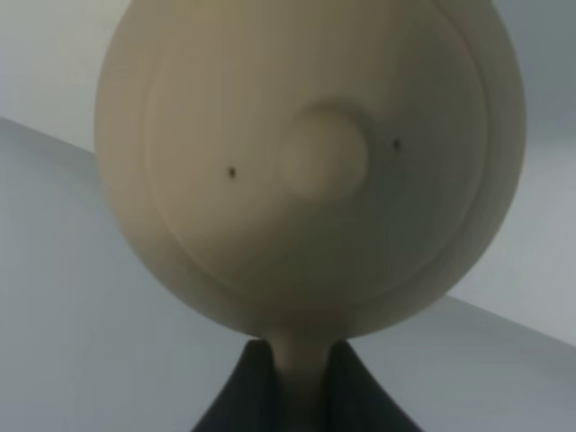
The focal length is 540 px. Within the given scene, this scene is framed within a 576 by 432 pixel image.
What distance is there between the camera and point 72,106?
1.157ft

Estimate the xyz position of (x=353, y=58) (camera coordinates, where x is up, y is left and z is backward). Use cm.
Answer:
(2.8, -1.1, -9.6)

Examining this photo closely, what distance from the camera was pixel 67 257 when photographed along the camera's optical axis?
1.255ft

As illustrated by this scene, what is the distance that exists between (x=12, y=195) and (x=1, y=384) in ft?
0.435

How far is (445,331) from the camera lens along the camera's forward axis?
0.380 m

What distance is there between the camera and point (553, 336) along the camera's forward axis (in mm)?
360

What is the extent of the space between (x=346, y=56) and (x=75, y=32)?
0.231m

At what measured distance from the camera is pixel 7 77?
0.358 m

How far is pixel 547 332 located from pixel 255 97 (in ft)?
1.073

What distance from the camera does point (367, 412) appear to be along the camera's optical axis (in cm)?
8.8

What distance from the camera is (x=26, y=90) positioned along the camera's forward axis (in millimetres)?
361

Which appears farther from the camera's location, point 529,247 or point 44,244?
point 44,244

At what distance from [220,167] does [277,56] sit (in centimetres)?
2.2

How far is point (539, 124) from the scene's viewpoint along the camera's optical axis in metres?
0.211

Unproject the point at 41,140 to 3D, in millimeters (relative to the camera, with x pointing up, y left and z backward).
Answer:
(58, 185, -406)

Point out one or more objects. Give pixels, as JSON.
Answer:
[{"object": "brown teapot", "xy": [310, 163]}]

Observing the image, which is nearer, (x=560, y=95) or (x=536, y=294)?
(x=560, y=95)

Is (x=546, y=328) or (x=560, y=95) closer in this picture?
(x=560, y=95)
